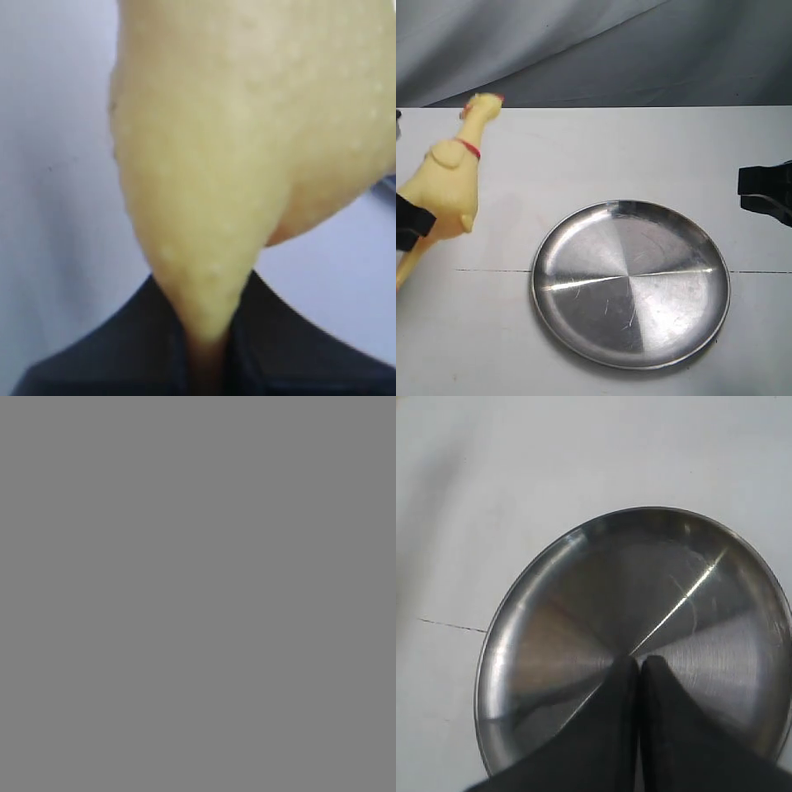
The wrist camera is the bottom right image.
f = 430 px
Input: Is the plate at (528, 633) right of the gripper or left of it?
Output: For the plate at (528, 633), it's left.
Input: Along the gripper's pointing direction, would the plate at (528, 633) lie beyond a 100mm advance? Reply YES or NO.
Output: YES
